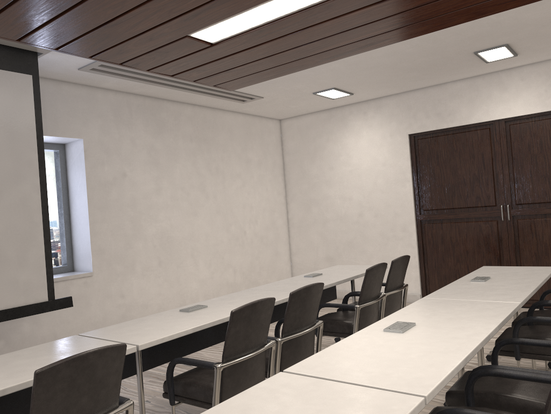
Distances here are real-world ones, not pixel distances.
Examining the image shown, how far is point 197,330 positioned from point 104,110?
344cm

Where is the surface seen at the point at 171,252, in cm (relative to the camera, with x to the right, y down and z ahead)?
(-130, 56, 594)

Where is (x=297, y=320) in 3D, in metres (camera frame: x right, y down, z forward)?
(0.14, 0.71, 2.98)

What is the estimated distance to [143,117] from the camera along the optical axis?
5.75m

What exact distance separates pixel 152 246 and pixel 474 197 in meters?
4.12

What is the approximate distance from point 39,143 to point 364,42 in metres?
2.82

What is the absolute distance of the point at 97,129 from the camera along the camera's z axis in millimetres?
5238

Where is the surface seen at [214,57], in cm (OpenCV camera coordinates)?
(-41, -100, 320)

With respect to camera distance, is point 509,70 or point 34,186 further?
point 509,70

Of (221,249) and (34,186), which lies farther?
(221,249)

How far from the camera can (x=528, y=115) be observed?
5.74 m

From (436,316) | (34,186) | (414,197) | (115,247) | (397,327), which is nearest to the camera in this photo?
(397,327)

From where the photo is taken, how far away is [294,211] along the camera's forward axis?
785 cm

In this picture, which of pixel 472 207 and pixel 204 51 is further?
pixel 472 207

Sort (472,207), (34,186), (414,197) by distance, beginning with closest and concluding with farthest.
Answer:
(34,186) < (472,207) < (414,197)

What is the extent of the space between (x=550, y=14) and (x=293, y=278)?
3222 mm

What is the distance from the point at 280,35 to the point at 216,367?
194 centimetres

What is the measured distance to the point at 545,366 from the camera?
3761 millimetres

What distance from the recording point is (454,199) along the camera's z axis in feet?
20.7

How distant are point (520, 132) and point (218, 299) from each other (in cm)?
438

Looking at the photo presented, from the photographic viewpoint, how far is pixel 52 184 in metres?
5.23

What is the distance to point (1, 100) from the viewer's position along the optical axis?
3.86m

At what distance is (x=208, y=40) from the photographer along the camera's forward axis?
2.89 m
